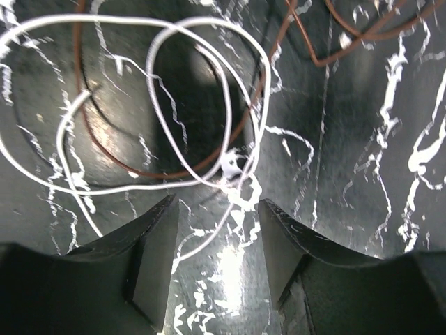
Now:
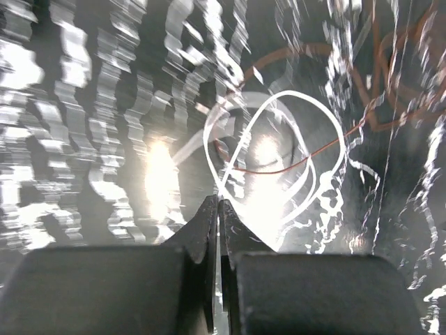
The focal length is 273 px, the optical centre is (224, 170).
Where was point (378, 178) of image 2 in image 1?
[310, 146]
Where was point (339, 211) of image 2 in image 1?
[257, 202]
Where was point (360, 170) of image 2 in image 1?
[282, 138]
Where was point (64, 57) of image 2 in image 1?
out of view
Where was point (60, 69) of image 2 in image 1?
out of view
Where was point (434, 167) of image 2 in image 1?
[392, 116]
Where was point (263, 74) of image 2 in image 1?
out of view
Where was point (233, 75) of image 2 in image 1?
out of view
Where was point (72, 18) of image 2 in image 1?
out of view
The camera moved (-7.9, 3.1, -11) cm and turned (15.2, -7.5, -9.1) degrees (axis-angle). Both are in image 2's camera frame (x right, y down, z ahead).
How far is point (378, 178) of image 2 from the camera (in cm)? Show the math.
Same point in image 1: (310, 146)
Lens distortion: small
Without the rotation = (310, 146) rotated by (-15.2, 7.5, 9.1) degrees = (350, 238)
Disparity in y = 238 − 178 = 60 px
Pixels from centre = 238 − 170 = 68 px
Depth = (focal length × move down − pixels from centre × move ahead) / disparity = (273 × 3.1 − 68 × (-11)) / 60 = (846.3 − (-748)) / 60 = 1594.3 / 60 = 26.6 cm
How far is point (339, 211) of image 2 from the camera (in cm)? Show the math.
Same point in image 1: (257, 202)
Lens distortion: small
Without the rotation = (257, 202) rotated by (-15.2, 7.5, 9.1) degrees = (286, 290)
Disparity in y = 290 − 211 = 79 px
Pixels from centre = 290 − 170 = 120 px
Depth = (focal length × move down − pixels from centre × move ahead) / disparity = (273 × 3.1 − 120 × (-11)) / 79 = (846.3 − (-1320)) / 79 = 2166.3 / 79 = 27.4 cm
